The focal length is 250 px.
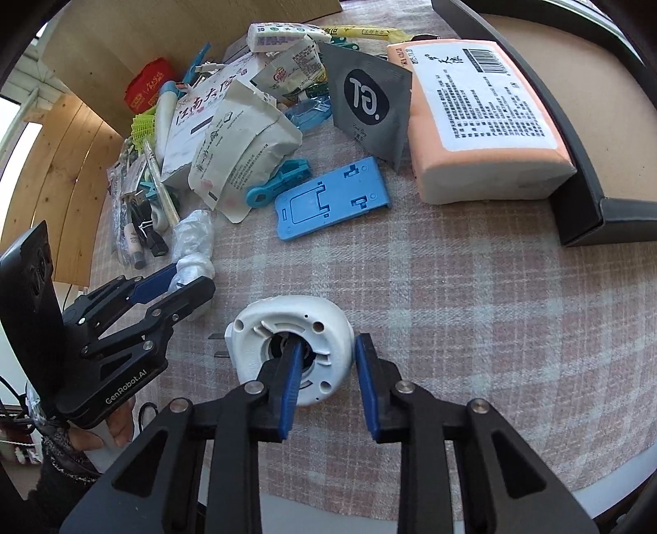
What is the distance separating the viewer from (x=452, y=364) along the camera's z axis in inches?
4.69

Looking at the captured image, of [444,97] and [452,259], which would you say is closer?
[444,97]

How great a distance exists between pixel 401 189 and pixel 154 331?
0.564 feet

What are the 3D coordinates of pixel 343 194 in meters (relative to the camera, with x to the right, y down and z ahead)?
(0.009, -0.049, 0.151)

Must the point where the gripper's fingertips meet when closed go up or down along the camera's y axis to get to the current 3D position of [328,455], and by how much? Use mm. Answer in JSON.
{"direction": "down", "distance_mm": 82}

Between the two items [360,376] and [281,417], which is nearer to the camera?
[281,417]

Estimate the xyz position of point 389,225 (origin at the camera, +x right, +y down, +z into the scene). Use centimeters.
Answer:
(3.5, -2.8, 14.5)

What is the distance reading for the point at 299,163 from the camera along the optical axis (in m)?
0.164

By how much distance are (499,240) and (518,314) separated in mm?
43

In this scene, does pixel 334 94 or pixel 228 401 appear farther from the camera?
pixel 334 94

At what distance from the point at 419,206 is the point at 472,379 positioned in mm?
104

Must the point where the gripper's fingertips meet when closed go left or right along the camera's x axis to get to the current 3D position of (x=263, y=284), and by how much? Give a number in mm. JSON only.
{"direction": "left", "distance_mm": 46}

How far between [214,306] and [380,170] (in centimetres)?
15.8

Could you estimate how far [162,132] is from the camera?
7.89 inches

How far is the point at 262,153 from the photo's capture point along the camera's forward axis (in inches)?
5.90

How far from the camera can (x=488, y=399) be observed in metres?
0.107

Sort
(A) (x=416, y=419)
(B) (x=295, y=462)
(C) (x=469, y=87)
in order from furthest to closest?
1. (B) (x=295, y=462)
2. (C) (x=469, y=87)
3. (A) (x=416, y=419)

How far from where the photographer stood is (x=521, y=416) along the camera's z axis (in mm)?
96

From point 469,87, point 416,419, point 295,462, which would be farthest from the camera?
point 295,462

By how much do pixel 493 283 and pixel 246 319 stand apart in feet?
0.422

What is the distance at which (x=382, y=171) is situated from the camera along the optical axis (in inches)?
5.94

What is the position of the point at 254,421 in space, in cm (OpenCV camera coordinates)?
(-2.3, 4.6, 6.6)

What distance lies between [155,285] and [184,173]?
10.5cm

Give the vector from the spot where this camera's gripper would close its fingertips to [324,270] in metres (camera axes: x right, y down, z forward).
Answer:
(-0.004, -0.039, 0.026)

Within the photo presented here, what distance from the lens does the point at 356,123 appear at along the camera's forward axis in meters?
0.142

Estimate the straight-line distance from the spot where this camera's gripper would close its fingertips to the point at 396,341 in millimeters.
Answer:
36

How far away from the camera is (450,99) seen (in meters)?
0.092
